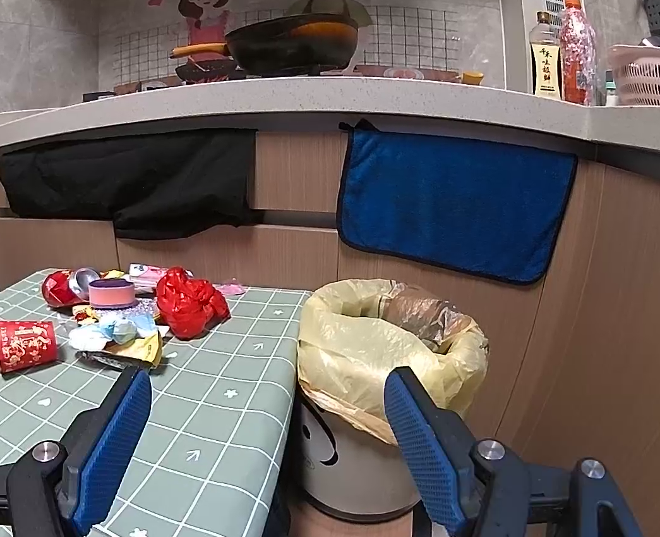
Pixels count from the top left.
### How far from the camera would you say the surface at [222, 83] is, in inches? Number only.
21.1

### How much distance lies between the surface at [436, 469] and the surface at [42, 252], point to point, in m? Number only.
0.950

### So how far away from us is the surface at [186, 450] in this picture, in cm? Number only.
30.6

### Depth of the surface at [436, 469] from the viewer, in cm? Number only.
7.8

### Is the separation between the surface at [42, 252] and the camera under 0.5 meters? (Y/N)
N

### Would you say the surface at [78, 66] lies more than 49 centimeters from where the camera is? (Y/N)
Y

